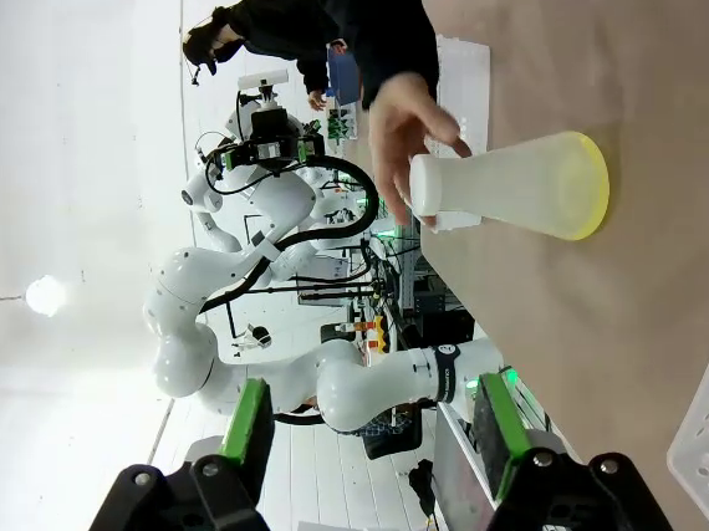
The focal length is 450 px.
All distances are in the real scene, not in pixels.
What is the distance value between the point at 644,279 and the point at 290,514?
2897mm

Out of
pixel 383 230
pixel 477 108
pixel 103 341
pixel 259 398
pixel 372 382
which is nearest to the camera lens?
pixel 259 398

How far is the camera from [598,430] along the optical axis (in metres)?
0.37

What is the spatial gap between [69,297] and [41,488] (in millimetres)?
2198

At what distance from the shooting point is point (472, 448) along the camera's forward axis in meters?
0.98

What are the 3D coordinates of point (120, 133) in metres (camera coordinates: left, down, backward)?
(2.267, -1.280, -3.811)

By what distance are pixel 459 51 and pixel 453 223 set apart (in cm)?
24.8

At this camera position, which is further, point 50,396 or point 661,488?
point 50,396

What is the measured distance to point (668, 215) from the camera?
280 mm

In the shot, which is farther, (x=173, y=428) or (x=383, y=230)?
(x=173, y=428)

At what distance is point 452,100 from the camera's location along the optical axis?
1.897 ft

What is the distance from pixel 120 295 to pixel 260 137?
14.227 feet

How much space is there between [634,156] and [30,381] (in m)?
4.87

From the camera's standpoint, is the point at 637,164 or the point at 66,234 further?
the point at 66,234

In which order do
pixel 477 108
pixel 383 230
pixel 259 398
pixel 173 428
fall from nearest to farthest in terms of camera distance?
pixel 259 398 < pixel 477 108 < pixel 383 230 < pixel 173 428

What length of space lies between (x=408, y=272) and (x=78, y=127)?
3.68m

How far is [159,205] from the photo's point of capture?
13.495 feet

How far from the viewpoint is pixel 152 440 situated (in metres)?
3.13

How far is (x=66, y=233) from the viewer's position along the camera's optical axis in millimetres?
3940

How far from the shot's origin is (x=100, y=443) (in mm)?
3014

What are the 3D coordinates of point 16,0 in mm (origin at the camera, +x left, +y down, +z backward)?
(3468, -2731, -3054)

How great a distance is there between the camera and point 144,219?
4117 mm

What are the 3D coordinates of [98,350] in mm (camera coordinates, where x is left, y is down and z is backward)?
(2687, 878, -4136)
